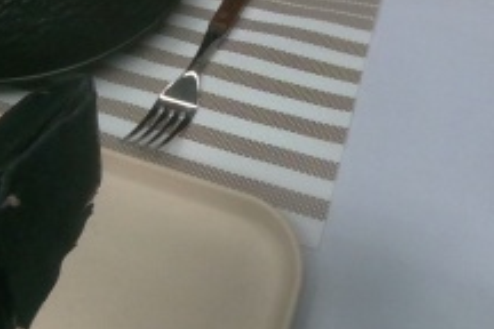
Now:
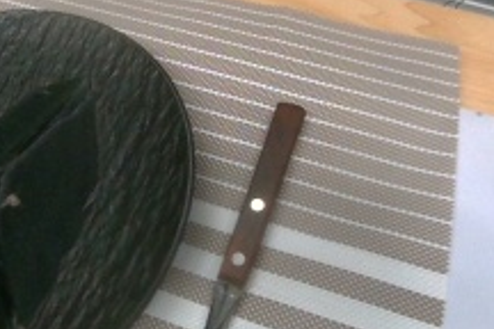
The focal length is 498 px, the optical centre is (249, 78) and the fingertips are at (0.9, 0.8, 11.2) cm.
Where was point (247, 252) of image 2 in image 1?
[228, 15]
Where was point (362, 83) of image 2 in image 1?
out of view
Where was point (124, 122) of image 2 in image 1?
out of view
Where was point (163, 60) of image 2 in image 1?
out of view
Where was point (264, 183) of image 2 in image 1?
out of view
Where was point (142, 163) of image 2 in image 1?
out of view
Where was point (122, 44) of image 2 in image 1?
out of view
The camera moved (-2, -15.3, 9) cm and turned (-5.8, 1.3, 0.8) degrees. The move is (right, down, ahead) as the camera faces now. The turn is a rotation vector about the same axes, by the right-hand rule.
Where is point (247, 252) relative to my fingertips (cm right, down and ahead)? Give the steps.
In image 1: (228, 15)
Lens distortion: small
Corrected for the turn = (228, 15) rotated by (5.8, -1.3, -0.8) degrees = (215, -37)
Shift in y = -37 - 252 = -289 px
Pixels from centre = -37 - 78 = -115 px
Depth = (focal length × move down - pixels from centre × move ahead) / shift = (498 × (-15.3) - (-115) × 9) / (-289) = (-7619.4 - (-1035)) / (-289) = -6584.4 / (-289) = 22.8 cm
Right of the camera = (x - centre x) × depth / focal length = (247 - 249) × 22.8 / 498 = -0.1 cm
Down from the camera = (y - centre y) × depth / focal length = (252 - 78) × 22.8 / 498 = 8.0 cm
Offset = (right, down, depth) - fingertips = (-0.1, 8.0, 22.8) - (0.9, 0.8, 11.2) = (-1.0, 7.2, 11.6) cm
Would the fingertips close on that exact spot? no
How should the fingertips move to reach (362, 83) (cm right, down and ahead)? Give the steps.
In image 1: out of view, so can't triangulate
Estimated depth ≈ 29.1 cm
Right of the camera = (x - centre x) × depth / focal length = (362 - 249) × 29.1 / 498 = 6.6 cm
Down from the camera = (y - centre y) × depth / focal length = (83 - 78) × 29.1 / 498 = 0.3 cm
Offset = (right, down, depth) - fingertips = (6.6, 0.3, 29.1) - (0.9, 0.8, 11.2) = (5.7, -0.5, 17.9) cm
Would the fingertips close on that exact spot? no
